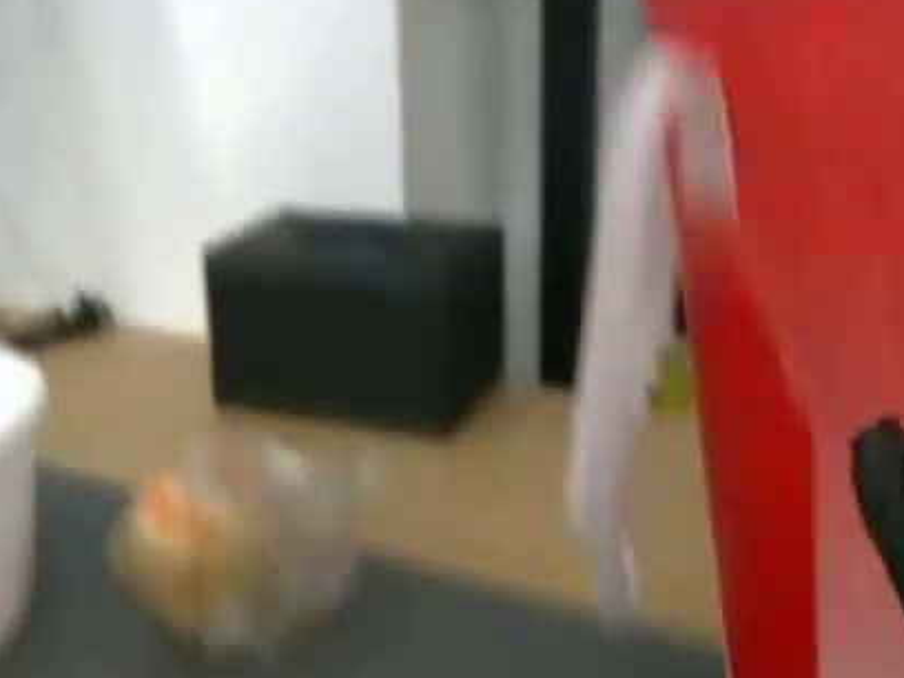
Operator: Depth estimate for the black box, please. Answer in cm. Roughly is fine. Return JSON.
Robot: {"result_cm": 78}
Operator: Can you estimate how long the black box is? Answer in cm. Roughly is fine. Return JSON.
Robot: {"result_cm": 22}
